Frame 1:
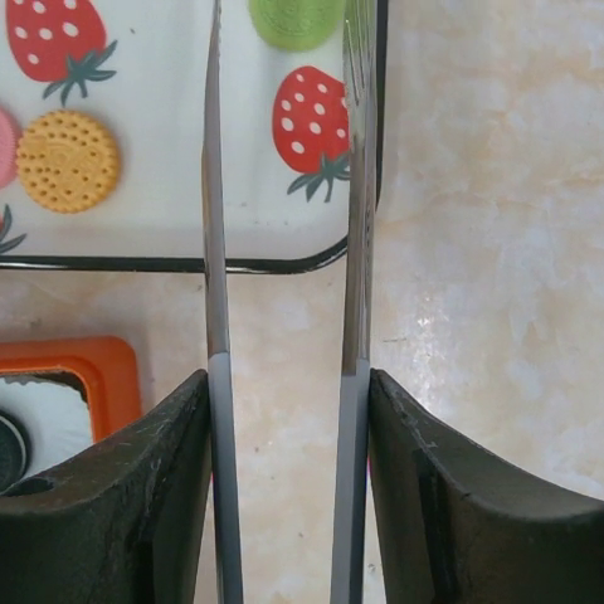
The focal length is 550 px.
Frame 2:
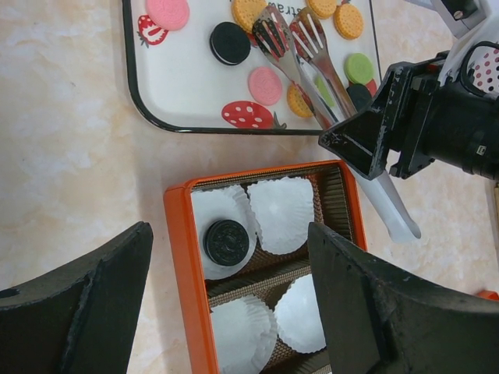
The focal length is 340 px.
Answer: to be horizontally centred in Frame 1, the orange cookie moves right.
